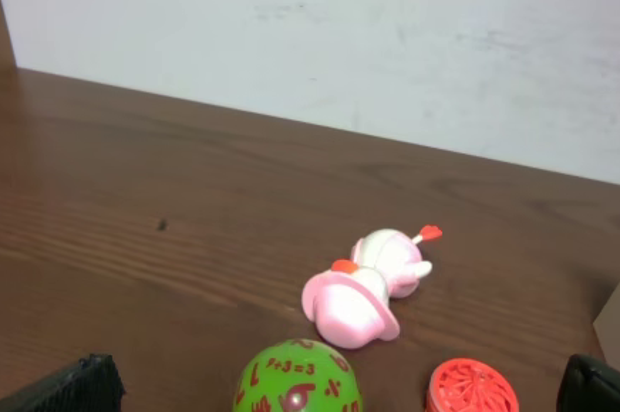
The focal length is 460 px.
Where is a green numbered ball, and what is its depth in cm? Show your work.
Position in the image: (297, 401)
Edges: (235, 404), (361, 404)
Apparent span = 361 - 235 = 126 px
True span: about 6.0 cm
Depth = focal length * true span / apparent span = 460 * 6.0 / 126 = 21.9 cm
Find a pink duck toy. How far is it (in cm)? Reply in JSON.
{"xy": [349, 291], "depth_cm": 29.5}
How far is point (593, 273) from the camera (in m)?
0.426
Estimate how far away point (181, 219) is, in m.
0.411
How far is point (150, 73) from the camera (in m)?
0.633
